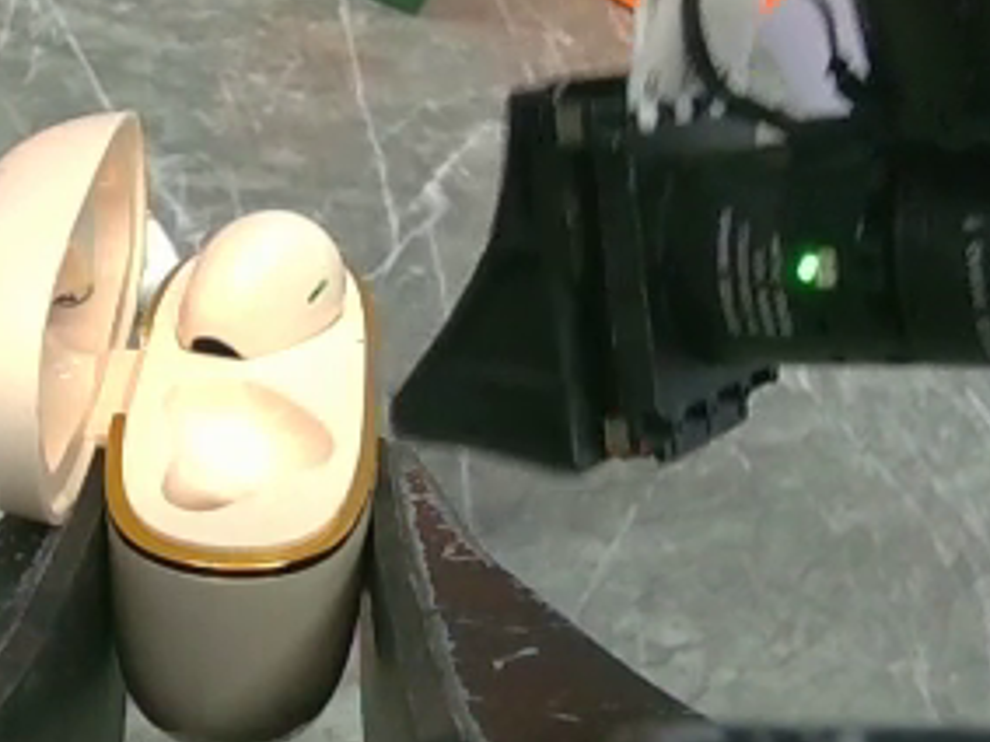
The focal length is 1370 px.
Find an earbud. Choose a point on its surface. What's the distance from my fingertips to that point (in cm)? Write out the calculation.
Where the fingertips would meet: at (259, 466), depth ≈ 14.9 cm
Earbud: at (267, 278), depth ≈ 13.0 cm
Ahead = object depth - fingertip depth = 13.0 - 14.9 = -1.9 cm
Right of the fingertips ≈ 0.2 cm
Down from the fingertips ≈ -2.0 cm
Straight-line distance = sqrt(ahead^2 + right^2 + down^2) = sqrt((-1.9)^2 + 0.2^2 + (-2.0)^2) = 2.8 cm
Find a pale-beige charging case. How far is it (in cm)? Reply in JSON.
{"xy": [43, 379], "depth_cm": 10.8}
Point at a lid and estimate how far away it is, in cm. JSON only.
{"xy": [26, 302], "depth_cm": 10.6}
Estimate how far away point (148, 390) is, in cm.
12.3
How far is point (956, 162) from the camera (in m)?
0.292
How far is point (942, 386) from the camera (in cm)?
75.2
